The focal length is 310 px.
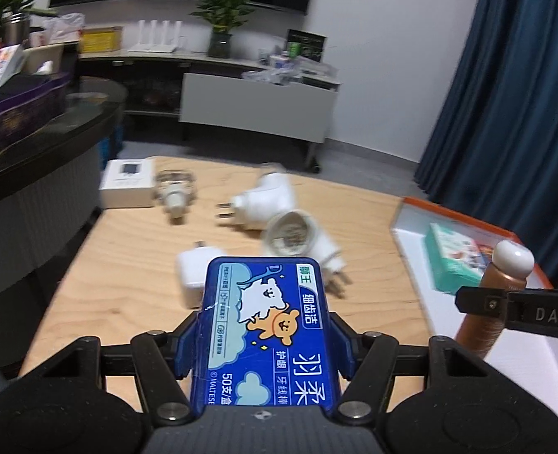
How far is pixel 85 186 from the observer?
0.464m

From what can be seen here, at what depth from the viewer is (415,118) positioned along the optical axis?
1685 mm

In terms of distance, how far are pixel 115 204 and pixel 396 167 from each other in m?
1.871

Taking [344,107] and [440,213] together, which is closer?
[440,213]

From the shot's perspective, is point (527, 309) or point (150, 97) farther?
point (150, 97)

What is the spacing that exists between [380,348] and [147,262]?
0.745 ft

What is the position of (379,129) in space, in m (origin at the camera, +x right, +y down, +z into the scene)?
(0.606, -0.596, 1.745)

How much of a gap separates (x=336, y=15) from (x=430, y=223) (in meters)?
1.453

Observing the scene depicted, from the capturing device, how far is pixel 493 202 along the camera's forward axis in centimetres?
117.3

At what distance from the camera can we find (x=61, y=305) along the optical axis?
19.5 centimetres

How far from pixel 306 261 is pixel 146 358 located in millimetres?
96

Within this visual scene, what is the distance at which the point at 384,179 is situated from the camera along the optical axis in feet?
5.461

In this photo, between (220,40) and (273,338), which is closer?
(273,338)

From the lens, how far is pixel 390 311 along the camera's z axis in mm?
277

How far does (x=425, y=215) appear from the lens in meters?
0.391

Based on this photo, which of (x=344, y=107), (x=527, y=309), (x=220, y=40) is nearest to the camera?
(x=527, y=309)

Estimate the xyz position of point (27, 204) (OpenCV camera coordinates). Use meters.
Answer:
(-0.349, -0.040, 0.326)

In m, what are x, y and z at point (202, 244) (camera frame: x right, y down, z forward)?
(-0.075, 0.017, 0.296)

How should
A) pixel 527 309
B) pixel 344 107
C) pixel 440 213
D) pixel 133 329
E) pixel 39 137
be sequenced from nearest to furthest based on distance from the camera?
pixel 527 309 < pixel 133 329 < pixel 39 137 < pixel 440 213 < pixel 344 107

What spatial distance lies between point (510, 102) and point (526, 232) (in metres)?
0.613

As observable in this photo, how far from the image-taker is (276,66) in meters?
1.218

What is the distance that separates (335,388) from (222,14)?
144.2cm

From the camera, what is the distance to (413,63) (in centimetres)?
147.4
